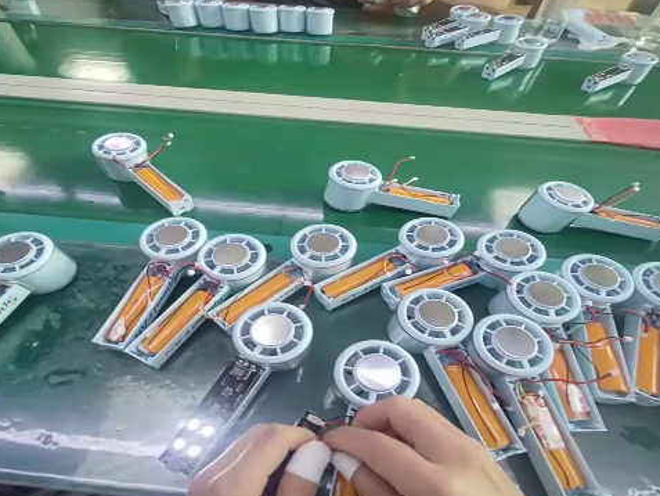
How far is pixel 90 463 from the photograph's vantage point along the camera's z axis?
319mm

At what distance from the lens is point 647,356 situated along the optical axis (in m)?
0.373

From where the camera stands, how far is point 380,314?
42.6 cm

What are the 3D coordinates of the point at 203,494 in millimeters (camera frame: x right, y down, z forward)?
(-64, 164, 236)

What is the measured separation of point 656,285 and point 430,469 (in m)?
0.301

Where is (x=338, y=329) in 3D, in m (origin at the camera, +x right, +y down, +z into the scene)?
(0.008, 0.099, 0.424)

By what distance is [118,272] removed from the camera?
0.433m

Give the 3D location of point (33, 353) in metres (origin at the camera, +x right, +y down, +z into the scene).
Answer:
(-0.246, 0.115, 0.370)

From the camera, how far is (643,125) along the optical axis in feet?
2.285

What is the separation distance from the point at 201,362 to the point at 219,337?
1.14 inches

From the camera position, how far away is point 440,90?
137.0cm

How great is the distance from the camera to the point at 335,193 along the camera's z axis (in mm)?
493

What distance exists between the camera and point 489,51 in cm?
83.6

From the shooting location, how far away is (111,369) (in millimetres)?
366
